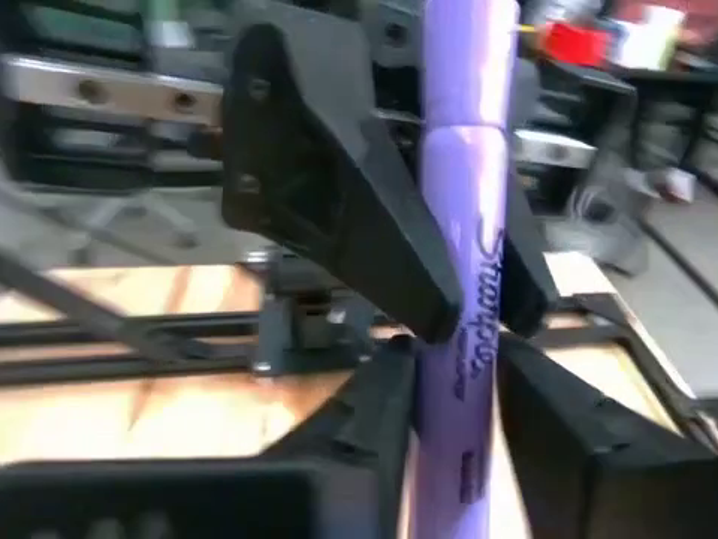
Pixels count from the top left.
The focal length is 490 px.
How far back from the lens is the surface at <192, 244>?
2070mm

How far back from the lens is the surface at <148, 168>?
151mm

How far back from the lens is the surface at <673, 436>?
58mm

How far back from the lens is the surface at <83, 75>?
122mm

